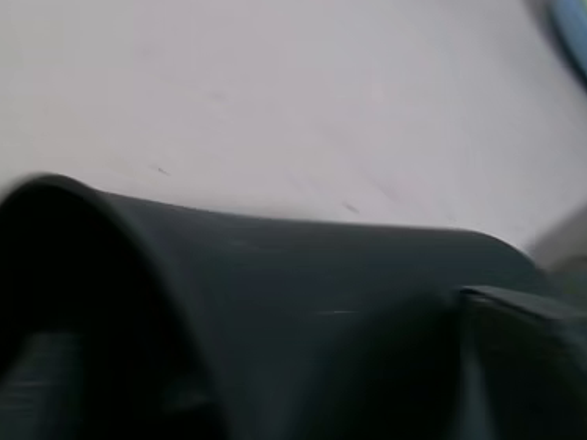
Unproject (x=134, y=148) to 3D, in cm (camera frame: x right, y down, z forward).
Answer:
(-4.0, -1.8, 15.3)

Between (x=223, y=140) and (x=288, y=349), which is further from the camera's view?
(x=223, y=140)

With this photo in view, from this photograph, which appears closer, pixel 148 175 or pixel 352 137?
pixel 148 175

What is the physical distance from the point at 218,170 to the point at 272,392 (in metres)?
0.097

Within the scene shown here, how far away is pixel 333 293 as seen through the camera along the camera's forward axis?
0.096m

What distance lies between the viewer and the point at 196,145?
16.5 centimetres

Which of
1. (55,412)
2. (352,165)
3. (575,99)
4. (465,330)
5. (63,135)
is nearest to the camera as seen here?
(55,412)

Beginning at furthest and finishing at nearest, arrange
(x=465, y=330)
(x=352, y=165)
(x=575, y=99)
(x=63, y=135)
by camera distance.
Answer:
1. (x=575, y=99)
2. (x=352, y=165)
3. (x=63, y=135)
4. (x=465, y=330)

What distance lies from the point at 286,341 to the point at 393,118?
16.0 centimetres

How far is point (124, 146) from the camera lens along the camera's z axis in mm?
151

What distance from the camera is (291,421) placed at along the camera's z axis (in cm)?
7.8

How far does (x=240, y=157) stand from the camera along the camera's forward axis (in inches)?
6.82

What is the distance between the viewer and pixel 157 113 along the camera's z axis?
0.162 m

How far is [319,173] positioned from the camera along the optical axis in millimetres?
193

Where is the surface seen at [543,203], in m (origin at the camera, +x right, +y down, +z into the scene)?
(0.105, -0.007, 0.271)

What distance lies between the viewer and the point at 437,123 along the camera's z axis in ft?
0.811

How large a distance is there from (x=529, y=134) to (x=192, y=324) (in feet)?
0.829

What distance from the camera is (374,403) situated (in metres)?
0.089

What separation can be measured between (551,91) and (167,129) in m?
0.243

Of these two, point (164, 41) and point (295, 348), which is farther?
point (164, 41)

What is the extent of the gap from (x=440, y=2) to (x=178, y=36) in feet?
0.550

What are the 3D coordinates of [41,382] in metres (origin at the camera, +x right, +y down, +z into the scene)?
(-0.031, 0.020, 0.073)

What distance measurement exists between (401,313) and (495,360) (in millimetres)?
16
